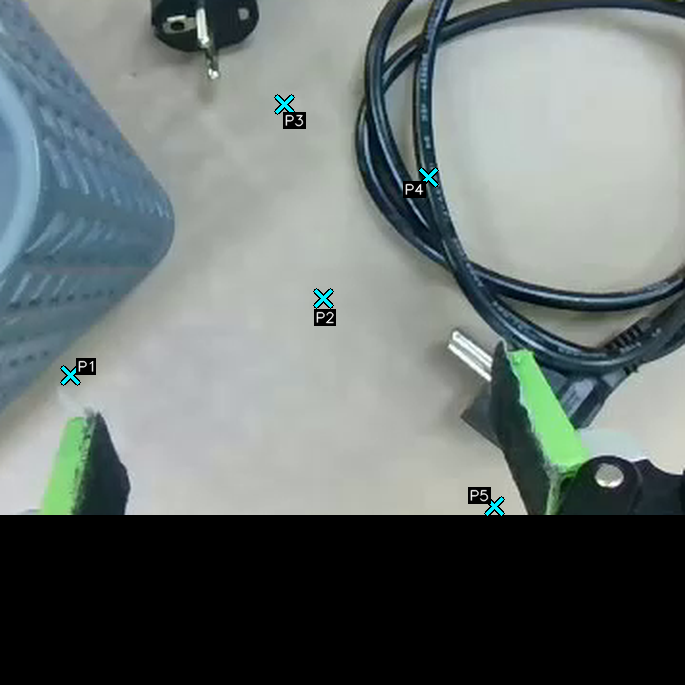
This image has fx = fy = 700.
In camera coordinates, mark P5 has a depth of 0.24 m.
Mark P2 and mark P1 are 0.10 m apart.
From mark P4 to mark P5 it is 0.12 m.
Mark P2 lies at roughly 0.24 m from the camera.
